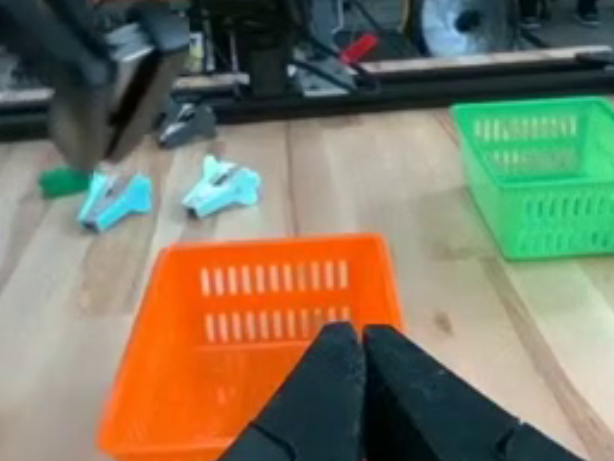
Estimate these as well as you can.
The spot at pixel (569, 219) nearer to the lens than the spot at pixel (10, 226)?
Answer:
yes
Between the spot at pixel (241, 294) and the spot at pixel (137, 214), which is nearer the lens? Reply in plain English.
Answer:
The spot at pixel (241, 294) is closer to the camera.
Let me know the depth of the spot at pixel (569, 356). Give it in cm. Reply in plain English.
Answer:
Maybe 38.6cm.
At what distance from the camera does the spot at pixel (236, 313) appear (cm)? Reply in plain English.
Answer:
Looks like 39.3cm.
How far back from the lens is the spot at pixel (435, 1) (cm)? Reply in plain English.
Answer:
323.4cm, roughly.
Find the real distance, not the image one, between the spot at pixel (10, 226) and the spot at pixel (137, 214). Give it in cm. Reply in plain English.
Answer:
Best guess: 9.0cm.
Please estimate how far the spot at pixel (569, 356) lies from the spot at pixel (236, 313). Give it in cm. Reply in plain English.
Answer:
16.7cm or so.
